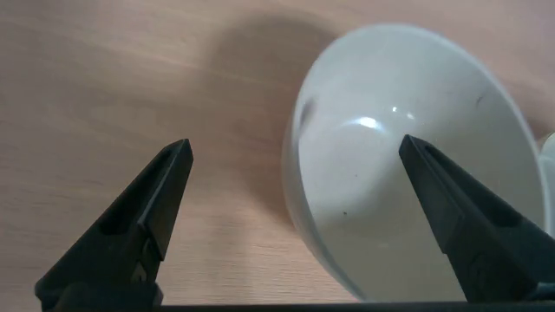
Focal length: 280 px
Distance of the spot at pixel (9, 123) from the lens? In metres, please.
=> Roughly 0.133 m.
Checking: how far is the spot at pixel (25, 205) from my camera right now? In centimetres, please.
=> That's 12.8 cm.
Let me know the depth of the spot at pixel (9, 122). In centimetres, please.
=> 13.3 cm from the camera.
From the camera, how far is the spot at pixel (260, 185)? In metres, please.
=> It's 0.165 m away.
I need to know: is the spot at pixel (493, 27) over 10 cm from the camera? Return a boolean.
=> true
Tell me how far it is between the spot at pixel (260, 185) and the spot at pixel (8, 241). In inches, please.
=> Roughly 4.7 in.
